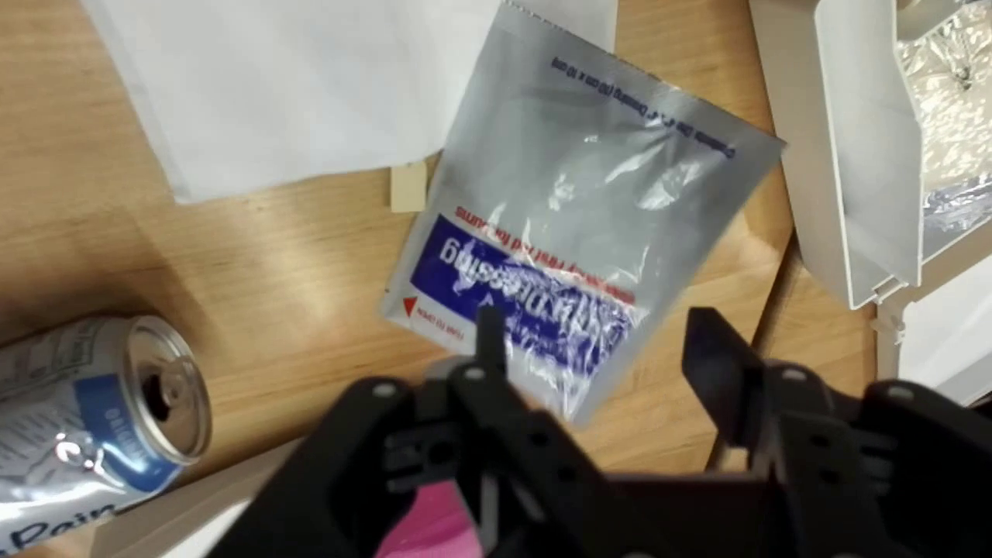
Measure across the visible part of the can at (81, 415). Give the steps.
Physical size ≈ 6.4 cm
Opposite edges: (50, 331), (117, 512)
Size in pixels = √((117 − 50)² + (512 − 331)²) = 193 px
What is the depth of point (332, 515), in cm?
8.3
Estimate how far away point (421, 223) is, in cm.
23.7
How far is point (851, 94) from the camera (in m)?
0.247
